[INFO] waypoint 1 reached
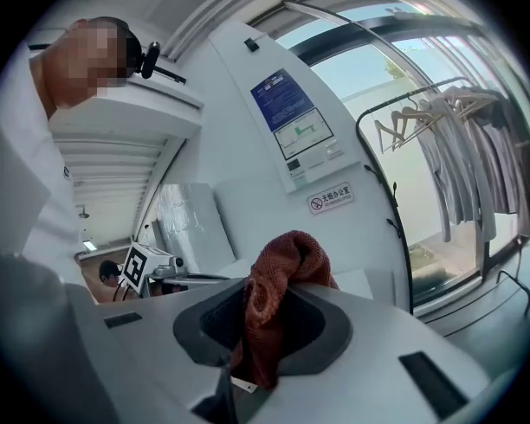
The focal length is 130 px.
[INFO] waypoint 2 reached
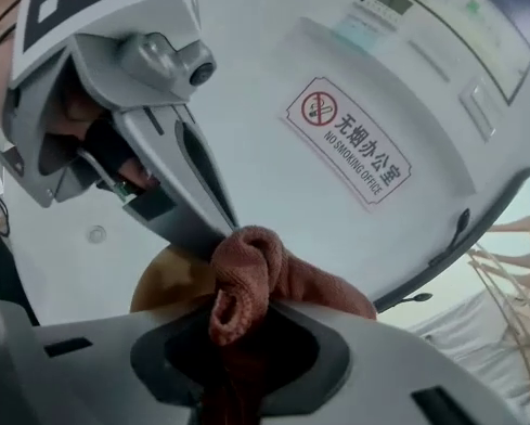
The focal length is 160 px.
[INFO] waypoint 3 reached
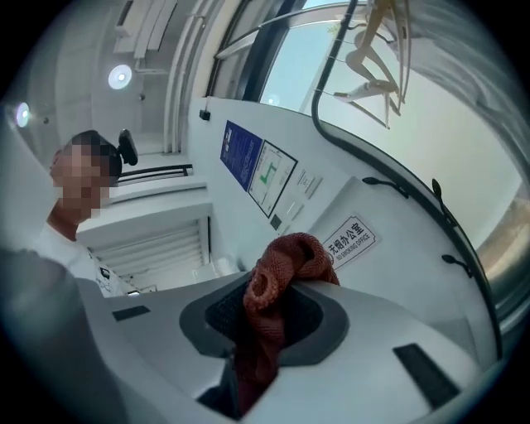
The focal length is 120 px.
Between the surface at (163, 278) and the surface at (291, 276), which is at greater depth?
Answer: It would be the surface at (163, 278).
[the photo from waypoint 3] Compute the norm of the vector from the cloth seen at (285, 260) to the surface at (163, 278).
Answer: About 343.6 cm apart.
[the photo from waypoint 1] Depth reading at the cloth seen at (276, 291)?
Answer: 8.0 cm.
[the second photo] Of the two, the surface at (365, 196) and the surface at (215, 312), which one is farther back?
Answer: The surface at (365, 196) is further away.
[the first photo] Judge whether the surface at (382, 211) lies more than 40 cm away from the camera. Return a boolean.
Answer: True
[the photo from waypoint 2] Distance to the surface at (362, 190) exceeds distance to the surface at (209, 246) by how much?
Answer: It's 20.2 cm farther away.
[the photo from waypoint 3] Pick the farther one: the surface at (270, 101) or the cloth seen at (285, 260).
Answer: The surface at (270, 101) is further.
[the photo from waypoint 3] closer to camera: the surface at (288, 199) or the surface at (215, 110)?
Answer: The surface at (288, 199), I think.
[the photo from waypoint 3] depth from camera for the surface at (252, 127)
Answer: Its depth is about 56.6 cm.
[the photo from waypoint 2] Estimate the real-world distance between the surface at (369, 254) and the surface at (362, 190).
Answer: ~12.6 cm
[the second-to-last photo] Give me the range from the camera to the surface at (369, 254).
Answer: Looks like 30.1 cm.
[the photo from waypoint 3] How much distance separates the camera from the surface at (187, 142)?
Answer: Maybe 234.4 cm.
